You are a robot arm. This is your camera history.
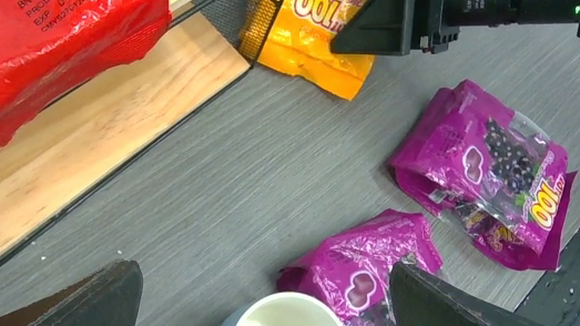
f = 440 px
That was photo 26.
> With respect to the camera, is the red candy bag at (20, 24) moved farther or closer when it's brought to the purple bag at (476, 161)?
Farther.
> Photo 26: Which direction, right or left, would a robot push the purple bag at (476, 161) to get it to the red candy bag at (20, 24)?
Left.
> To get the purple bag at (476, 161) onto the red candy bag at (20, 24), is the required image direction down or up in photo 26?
Up.
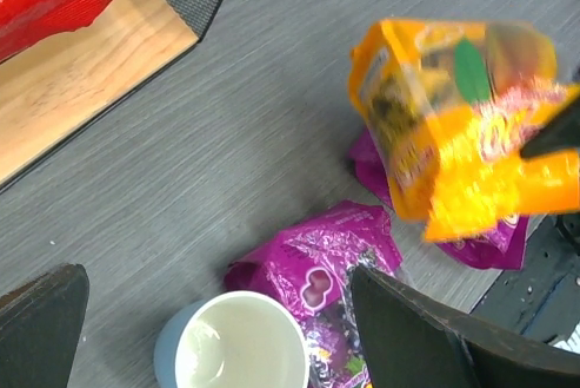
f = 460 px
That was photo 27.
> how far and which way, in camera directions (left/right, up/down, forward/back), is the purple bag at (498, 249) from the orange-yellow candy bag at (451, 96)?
Right 0.10 m; down 0.11 m; forward 0.12 m.
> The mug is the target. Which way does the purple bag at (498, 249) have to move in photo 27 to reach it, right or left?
Left.
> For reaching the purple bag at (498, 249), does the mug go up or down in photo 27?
Up.
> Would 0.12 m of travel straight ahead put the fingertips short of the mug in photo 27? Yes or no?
No.
